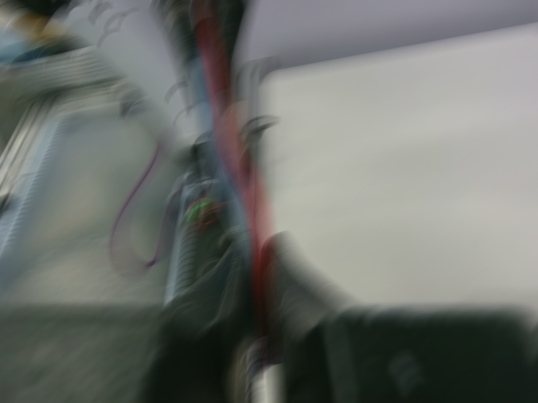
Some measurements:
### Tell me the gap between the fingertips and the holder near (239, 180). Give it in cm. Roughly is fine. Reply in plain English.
I estimate 3cm.

